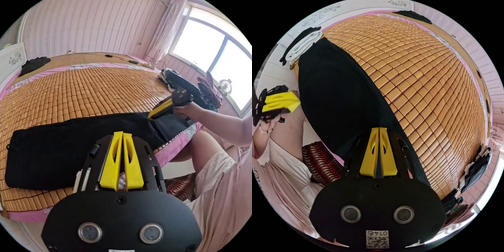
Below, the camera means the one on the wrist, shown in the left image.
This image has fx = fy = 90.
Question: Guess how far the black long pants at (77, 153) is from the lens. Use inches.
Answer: 8.4 in

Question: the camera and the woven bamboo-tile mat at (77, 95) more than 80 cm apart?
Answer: no

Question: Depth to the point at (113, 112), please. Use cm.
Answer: 37.0 cm

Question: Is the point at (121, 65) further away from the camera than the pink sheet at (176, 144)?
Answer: yes

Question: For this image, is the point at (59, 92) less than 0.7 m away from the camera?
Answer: yes

